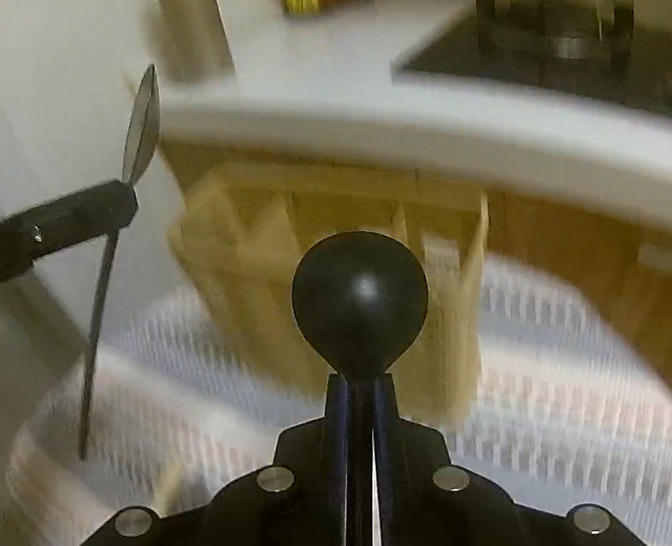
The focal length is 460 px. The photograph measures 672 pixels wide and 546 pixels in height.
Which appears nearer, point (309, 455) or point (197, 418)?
point (309, 455)

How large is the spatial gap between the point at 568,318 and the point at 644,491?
0.505 feet

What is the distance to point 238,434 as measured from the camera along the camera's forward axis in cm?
33.5

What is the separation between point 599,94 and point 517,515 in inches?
17.51

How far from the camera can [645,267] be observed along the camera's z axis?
1.208 feet

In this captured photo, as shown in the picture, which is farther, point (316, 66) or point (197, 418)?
point (316, 66)

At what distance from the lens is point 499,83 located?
41.5cm

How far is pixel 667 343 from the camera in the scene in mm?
416

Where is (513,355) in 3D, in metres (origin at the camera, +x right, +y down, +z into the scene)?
(0.136, 0.063, 0.326)

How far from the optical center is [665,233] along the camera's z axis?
0.329 m

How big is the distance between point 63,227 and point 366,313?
10.5 cm

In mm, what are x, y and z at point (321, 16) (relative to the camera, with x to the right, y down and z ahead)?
(-31, -462, 727)

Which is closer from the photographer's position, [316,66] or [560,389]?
[560,389]

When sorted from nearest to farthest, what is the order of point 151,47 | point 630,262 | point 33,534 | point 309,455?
point 309,455
point 33,534
point 630,262
point 151,47

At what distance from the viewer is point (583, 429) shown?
0.271 meters

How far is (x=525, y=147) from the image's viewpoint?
0.349 m

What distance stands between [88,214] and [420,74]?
0.409 metres

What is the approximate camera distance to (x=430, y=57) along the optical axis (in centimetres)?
48.3

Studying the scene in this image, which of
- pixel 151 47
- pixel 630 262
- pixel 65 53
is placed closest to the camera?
pixel 630 262

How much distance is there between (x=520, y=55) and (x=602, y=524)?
1.758 feet

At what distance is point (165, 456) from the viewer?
33.3cm

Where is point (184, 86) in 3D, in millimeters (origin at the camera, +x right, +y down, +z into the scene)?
(-217, -264, 581)

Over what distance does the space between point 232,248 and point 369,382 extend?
0.519 ft
